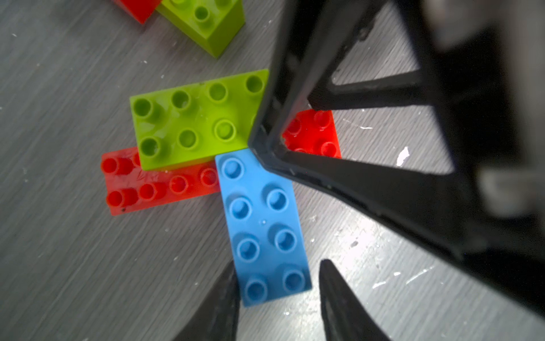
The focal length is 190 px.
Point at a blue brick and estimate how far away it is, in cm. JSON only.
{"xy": [267, 244], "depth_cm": 8.1}
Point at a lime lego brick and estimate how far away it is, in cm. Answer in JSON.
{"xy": [194, 121], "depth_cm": 8.2}
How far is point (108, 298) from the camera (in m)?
0.11
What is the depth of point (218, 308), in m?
0.07
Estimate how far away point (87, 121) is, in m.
0.12
